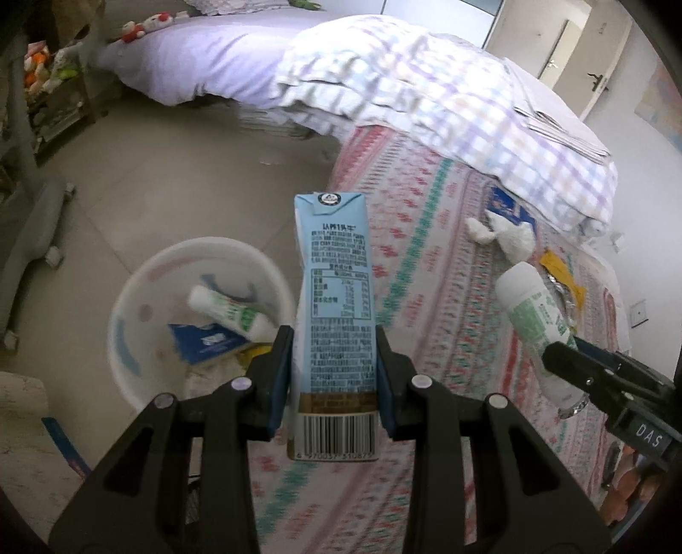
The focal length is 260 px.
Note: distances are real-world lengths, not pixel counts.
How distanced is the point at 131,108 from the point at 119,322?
1348 millimetres

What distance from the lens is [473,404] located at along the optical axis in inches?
2.63

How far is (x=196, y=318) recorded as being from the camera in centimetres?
28.2

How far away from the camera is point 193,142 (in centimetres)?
74.8

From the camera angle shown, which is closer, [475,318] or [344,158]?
[475,318]

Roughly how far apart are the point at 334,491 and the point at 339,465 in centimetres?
2.3

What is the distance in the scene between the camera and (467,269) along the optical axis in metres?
0.272

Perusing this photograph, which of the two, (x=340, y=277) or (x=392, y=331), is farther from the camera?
(x=392, y=331)

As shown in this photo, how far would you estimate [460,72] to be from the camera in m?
0.319

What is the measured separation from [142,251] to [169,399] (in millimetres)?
626

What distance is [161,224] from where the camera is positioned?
22.54 inches

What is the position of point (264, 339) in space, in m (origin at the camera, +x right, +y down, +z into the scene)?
(-0.075, 0.080, 0.285)

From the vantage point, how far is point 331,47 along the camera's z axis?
12.46 inches

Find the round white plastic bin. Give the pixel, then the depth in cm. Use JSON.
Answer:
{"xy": [127, 307], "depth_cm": 20.2}

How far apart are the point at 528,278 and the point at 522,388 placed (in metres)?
0.165

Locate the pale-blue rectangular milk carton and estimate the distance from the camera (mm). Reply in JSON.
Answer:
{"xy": [335, 298], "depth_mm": 99}

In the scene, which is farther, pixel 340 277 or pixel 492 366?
pixel 492 366

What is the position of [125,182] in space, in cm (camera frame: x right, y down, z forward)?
(-66.0, -27.5, 61.8)

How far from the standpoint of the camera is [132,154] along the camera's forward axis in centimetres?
68.5
